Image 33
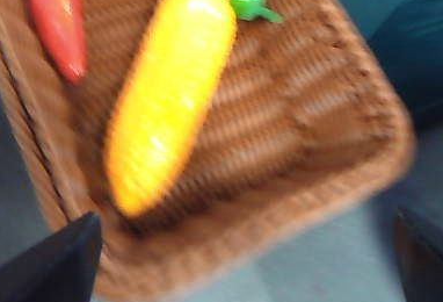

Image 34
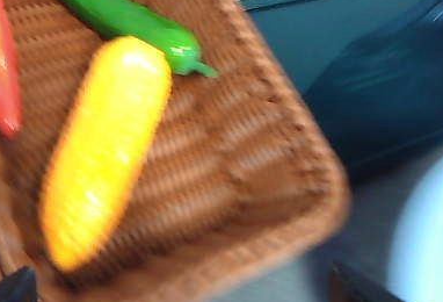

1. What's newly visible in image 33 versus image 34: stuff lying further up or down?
Down.
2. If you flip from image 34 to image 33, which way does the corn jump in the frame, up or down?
Up.
